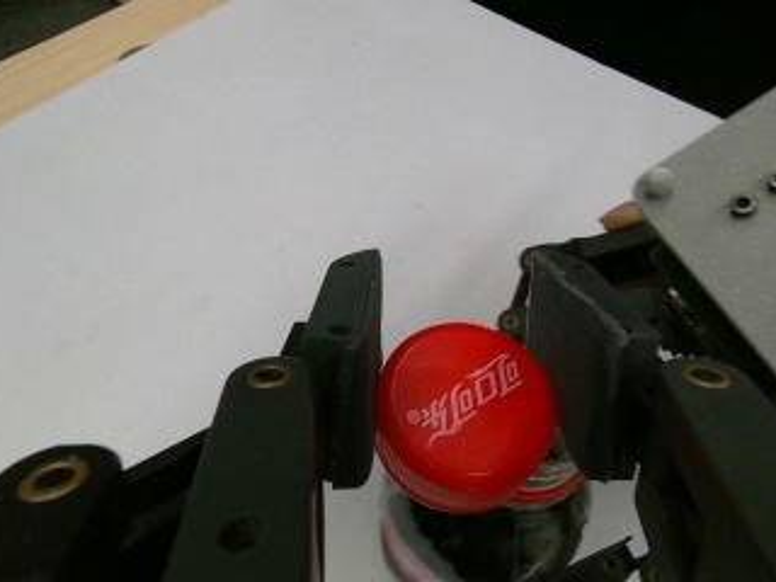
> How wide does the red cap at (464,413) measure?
3.1 cm
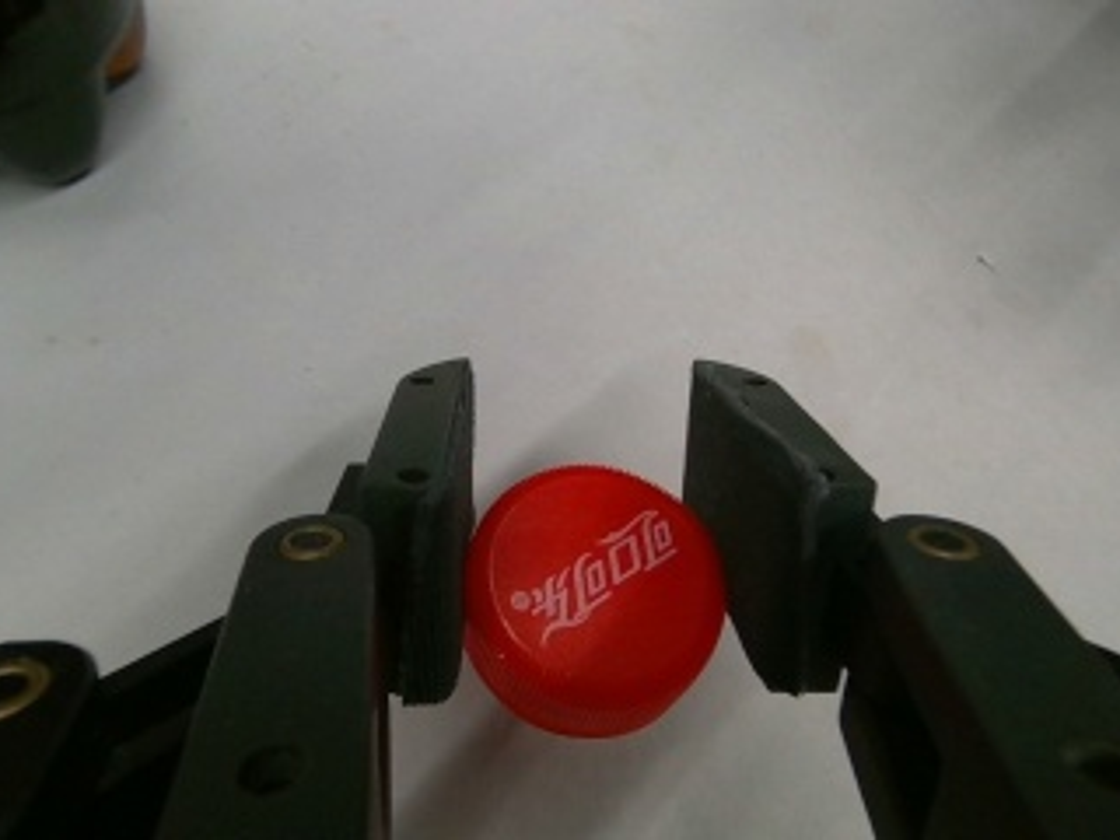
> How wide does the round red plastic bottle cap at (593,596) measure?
3.0 cm
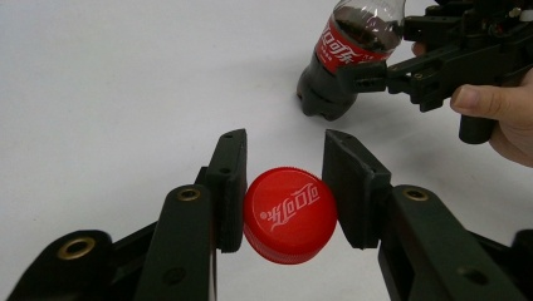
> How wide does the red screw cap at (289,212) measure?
3.0 cm
